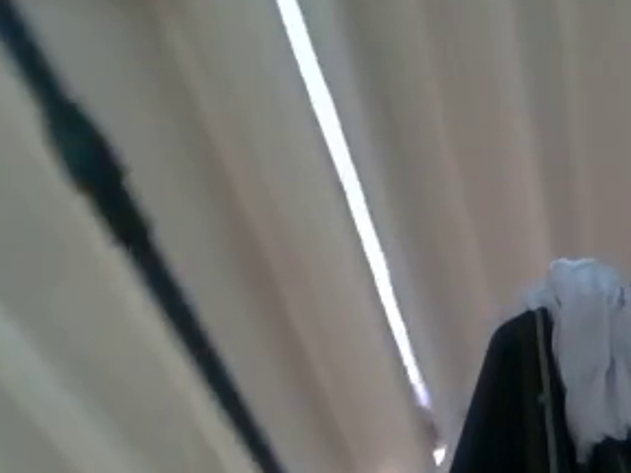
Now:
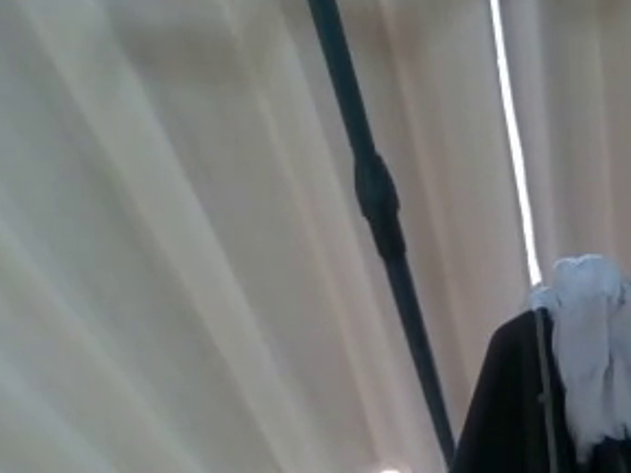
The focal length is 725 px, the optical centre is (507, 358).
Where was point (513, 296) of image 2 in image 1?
[351, 292]
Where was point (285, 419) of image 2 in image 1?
[113, 468]
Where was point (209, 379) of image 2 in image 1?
[7, 433]
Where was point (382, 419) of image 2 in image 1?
[232, 454]
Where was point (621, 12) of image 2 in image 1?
out of view
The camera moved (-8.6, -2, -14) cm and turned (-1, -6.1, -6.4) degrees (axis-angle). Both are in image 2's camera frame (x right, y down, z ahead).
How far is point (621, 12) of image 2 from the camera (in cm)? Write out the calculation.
Match in image 1: out of view, so can't triangulate
Depth ≈ 79.2 cm
